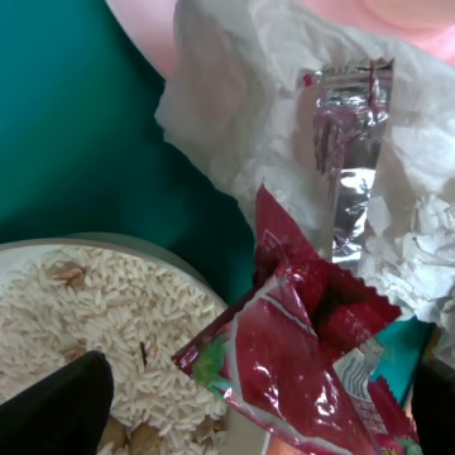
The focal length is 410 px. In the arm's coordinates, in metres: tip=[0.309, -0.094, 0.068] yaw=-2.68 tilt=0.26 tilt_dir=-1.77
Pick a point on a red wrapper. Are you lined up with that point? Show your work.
Red wrapper: at (260, 358)
Going straight down, the gripper lands at: (259, 373)
Error right in the picture ≈ 0.000 m
Error up in the picture ≈ 0.004 m
Picture right, in the arm's axes = (cos(yaw), sin(yaw)) = (cos(-2.68), sin(-2.68)) = (-0.895, -0.445)
Picture up, in the arm's axes = (-sin(yaw), cos(yaw)) = (0.445, -0.895)
Move = error right · picture right + error up · picture up = 0.000 · (-0.895, -0.445) + 0.004 · (0.445, -0.895) = (0.002, -0.004) m
Target = tip + move = (0.309, -0.094) + (0.002, -0.004) = (0.311, -0.098) m
Distance to move = √(0.002² + (-0.004)²) = 0.004 m
Lined up (within 0.02 m)? 0.004 < 0.02, so yes
